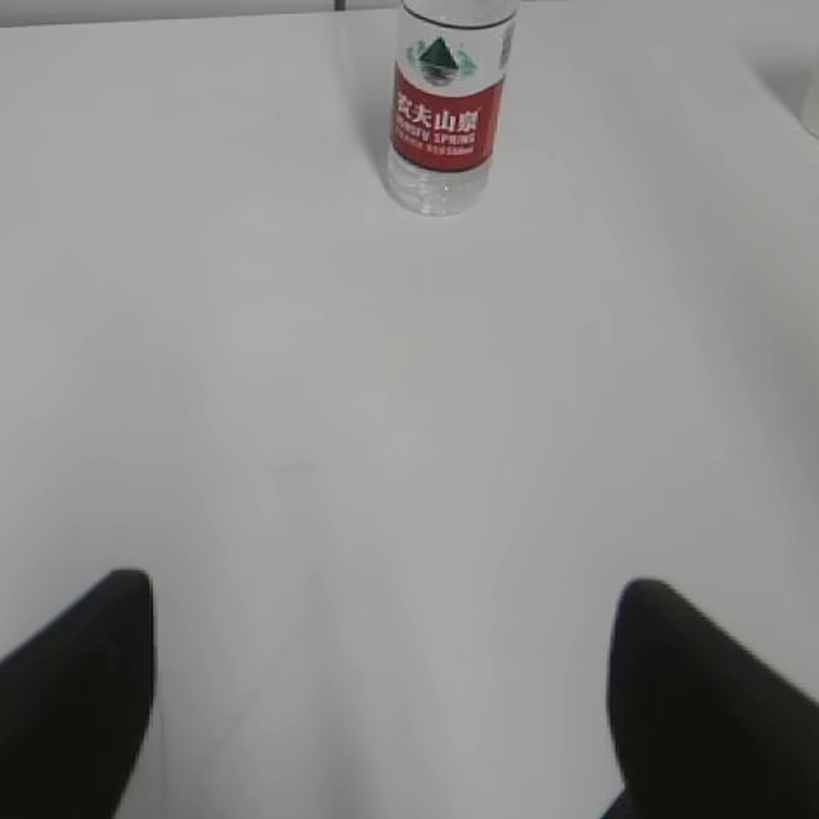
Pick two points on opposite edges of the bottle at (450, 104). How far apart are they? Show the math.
Physical size ≈ 5.8 cm
Edges: (393, 97), (498, 111)
Apparent size = √((498 - 393)² + (111 - 97)²) = 106 px
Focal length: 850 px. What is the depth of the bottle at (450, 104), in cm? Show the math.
Distance = focal length × physical size / apparent size = 850 × 5.8 / 106 = 46.5 cm
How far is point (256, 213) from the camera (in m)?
0.509
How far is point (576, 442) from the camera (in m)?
0.408
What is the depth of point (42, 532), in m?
0.371
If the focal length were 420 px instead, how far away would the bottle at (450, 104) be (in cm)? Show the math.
Distance = focal length × physical size / apparent size = 420 × 5.8 / 106 = 23.0 cm
